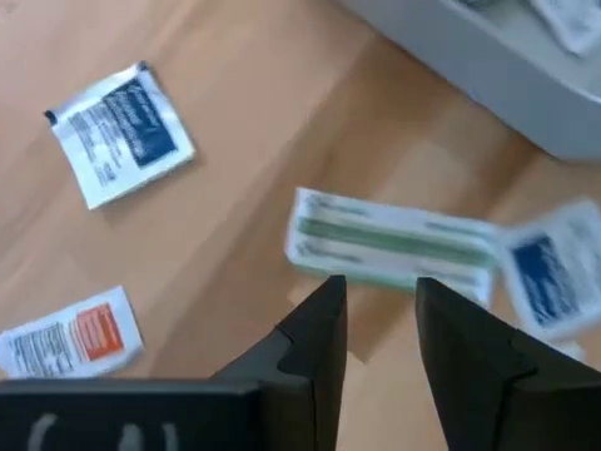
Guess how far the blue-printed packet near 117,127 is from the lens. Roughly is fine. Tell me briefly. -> Approximately 176 mm.
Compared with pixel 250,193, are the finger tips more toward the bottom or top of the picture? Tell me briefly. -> The finger tips are nearer the bottom of the picture than pixel 250,193.
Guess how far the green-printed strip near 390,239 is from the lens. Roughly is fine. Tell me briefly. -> Approximately 174 mm.
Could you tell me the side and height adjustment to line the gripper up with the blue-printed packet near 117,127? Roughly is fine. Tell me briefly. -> Shift it 112 mm left and 37 mm up.
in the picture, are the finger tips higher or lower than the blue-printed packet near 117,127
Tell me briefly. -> The finger tips are lower in the picture.
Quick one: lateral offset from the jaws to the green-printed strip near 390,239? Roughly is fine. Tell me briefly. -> About 7 mm right.
